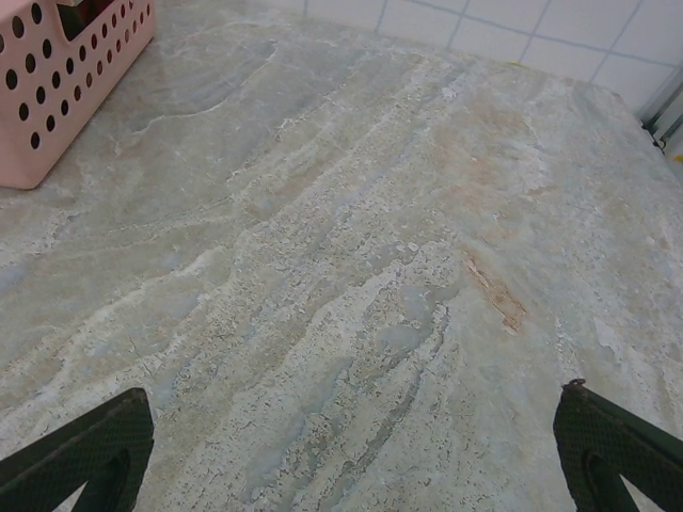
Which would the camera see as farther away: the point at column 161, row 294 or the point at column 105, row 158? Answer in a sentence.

Between the point at column 161, row 294 and the point at column 105, row 158, the greater distance from the camera belongs to the point at column 105, row 158.

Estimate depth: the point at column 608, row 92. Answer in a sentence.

Relative to the camera, the point at column 608, row 92 sits at a depth of 42 cm.

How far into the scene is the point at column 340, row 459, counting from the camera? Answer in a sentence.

The z-distance from the camera to the point at column 340, row 459 is 16 cm.

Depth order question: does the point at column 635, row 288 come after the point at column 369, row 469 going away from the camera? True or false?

true

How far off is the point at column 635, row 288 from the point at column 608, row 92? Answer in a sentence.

The 3D distance between the point at column 608, row 92 and the point at column 635, row 288 comes to 28 cm.

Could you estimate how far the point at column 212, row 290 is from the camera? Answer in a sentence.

From where the picture was taken, the point at column 212, row 290 is about 19 cm away.

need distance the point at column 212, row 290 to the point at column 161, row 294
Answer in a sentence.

The segment joining the point at column 212, row 290 and the point at column 161, row 294 has a length of 2 cm.

